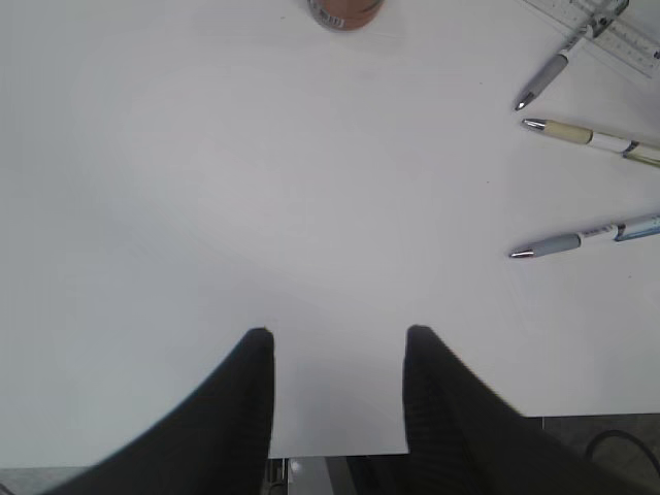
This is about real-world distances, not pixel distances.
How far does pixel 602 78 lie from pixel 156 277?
1.249 ft

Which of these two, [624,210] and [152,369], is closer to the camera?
[152,369]

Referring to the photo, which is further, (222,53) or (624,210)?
(624,210)

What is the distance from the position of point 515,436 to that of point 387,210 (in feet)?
1.043

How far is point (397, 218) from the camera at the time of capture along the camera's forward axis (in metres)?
0.390

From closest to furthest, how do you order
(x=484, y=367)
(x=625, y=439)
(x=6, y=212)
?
(x=6, y=212)
(x=484, y=367)
(x=625, y=439)

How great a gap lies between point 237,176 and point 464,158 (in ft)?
0.575

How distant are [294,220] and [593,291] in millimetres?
245

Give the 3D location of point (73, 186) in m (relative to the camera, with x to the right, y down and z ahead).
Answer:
(-0.181, -0.032, 0.362)

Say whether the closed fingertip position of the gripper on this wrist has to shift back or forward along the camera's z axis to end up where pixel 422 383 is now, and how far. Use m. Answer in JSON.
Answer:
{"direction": "back", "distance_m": 0.021}

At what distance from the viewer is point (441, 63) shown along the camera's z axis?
395 mm

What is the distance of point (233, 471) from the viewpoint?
0.257ft

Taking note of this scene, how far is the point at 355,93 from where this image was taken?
0.386 metres

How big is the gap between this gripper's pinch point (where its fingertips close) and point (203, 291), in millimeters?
269

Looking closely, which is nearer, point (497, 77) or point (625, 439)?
point (497, 77)

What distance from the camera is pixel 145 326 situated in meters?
0.367

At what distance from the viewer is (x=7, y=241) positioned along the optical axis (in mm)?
357

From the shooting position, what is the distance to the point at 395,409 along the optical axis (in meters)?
0.389

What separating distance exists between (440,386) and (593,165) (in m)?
0.381

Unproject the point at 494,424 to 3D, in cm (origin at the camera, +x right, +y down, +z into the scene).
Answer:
(2.5, 3.0, 7.8)

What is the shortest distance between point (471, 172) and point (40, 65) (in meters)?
0.324

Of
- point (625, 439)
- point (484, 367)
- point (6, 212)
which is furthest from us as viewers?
point (625, 439)

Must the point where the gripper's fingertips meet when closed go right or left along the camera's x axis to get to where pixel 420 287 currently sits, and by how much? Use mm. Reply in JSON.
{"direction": "right", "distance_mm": 68}

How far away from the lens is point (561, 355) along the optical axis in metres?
0.405

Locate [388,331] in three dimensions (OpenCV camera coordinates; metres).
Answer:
(0.045, 0.076, 0.388)

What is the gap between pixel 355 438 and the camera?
0.385 meters

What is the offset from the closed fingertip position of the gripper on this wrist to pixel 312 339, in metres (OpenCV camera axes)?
(-0.015, 0.050, 0.261)
